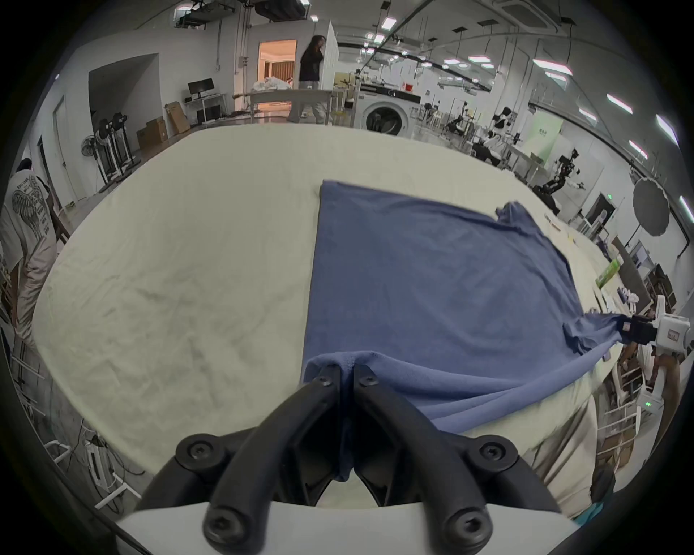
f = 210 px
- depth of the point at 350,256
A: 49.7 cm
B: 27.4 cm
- B
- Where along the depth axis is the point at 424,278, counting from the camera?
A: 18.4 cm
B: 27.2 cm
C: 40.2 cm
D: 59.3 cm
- B
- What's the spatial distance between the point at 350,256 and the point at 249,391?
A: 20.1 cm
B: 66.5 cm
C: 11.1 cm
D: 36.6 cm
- A
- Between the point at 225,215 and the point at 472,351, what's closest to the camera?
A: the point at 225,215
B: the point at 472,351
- B
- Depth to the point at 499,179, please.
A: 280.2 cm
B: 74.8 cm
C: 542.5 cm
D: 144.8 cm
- B
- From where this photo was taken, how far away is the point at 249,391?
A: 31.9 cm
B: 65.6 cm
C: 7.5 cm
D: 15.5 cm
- D
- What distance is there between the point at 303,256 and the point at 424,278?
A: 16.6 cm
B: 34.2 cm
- A
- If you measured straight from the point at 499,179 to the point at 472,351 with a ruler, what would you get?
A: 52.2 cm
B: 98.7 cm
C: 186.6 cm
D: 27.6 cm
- B
